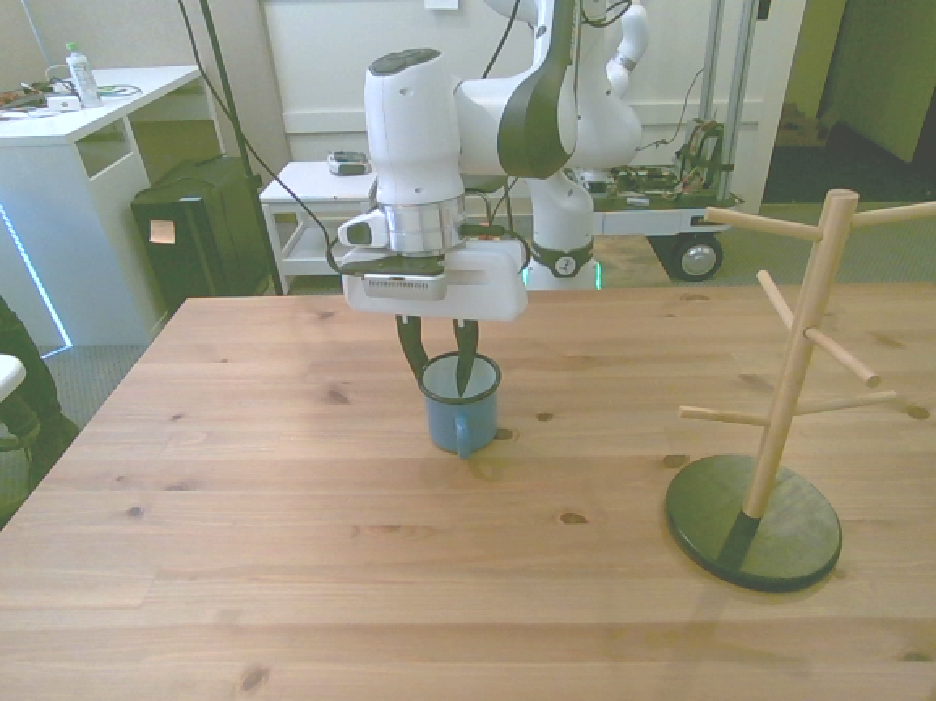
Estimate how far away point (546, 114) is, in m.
0.59
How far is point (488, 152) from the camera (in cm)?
62.8
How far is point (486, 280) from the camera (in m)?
0.63
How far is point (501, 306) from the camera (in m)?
0.64
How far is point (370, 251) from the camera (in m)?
0.65
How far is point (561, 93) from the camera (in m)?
0.60
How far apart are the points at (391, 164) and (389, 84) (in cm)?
6.8
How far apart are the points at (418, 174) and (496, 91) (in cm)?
11.6
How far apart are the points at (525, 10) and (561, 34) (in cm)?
10.9
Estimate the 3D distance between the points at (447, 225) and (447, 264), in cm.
4.3
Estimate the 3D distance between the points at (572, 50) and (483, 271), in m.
0.24
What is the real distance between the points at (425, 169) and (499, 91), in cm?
11.0
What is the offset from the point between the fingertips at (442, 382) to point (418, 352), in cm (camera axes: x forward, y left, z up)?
-1.0, 2.7, 3.5
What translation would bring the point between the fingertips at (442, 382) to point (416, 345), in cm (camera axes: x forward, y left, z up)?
-1.5, 2.8, 4.3
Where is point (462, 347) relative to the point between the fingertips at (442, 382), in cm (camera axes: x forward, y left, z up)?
-4.4, -2.3, 4.1
